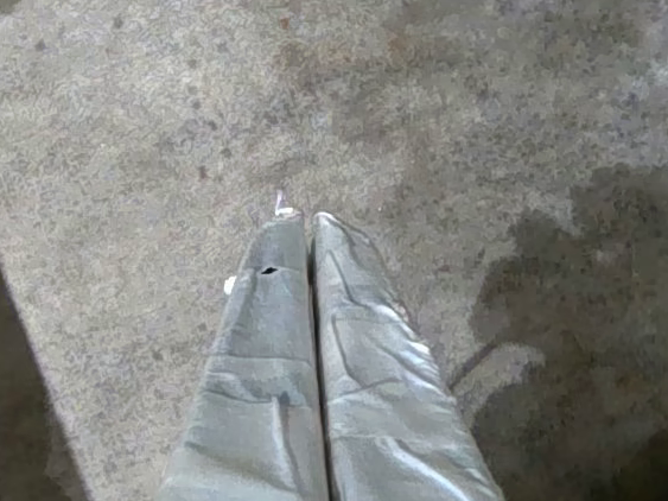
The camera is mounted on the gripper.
<question>how far away is the surface at (43, 125) from the camera in this shot
(1) 21.1 centimeters
(2) 32.0 centimeters
(3) 48.7 centimeters</question>
<answer>(3)</answer>
<question>the depth at the surface at (43, 489)?
(1) 29.9 centimeters
(2) 51.7 centimeters</question>
<answer>(2)</answer>
<question>Estimate depth: the surface at (128, 44).
(1) 48.6 centimeters
(2) 86.8 centimeters</question>
<answer>(1)</answer>
<question>How far does the surface at (615, 132) lie from the point of view of this shot?
(1) 52.4 centimeters
(2) 33.5 centimeters</question>
<answer>(1)</answer>
<question>Please tell me the depth of the surface at (298, 95) as seen from the camera.
(1) 50.1 centimeters
(2) 35.2 centimeters</question>
<answer>(1)</answer>
<question>Report the depth value at the surface at (660, 416).
(1) 55.3 centimeters
(2) 38.4 centimeters
(3) 114.9 centimeters
(4) 79.7 centimeters</question>
<answer>(1)</answer>
